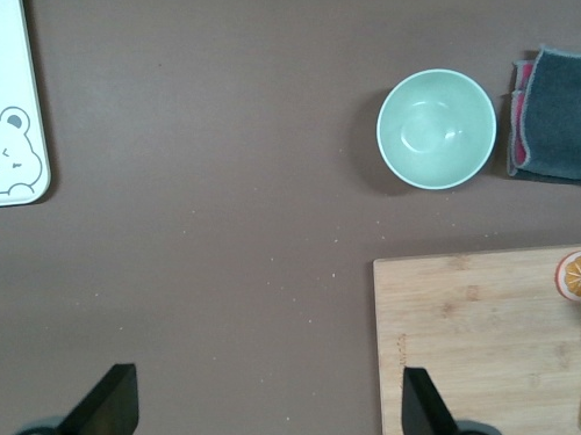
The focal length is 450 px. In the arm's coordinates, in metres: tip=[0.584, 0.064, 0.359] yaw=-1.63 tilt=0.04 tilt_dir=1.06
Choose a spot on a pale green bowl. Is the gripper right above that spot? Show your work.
Pale green bowl: pixel (437, 129)
Going straight down, the gripper lands at: (304, 235)
Offset right in the picture ≈ 0.148 m
Offset up in the picture ≈ 0.118 m
Picture right, in the arm's axes = (cos(yaw), sin(yaw)) = (cos(-1.63), sin(-1.63)) = (-0.059, -0.998)
Picture up, in the arm's axes = (-sin(yaw), cos(yaw)) = (0.998, -0.059)
Move = offset right × picture right + offset up × picture up = 0.148 × (-0.059, -0.998) + 0.118 × (0.998, -0.059) = (0.109, -0.155) m
Target = tip + move = (0.584, 0.064) + (0.109, -0.155) = (0.693, -0.091) m
Distance to move = √(0.109² + (-0.155)²) = 0.189 m
Lined up (within 0.02 m)? 0.189 ≥ 0.02, so no
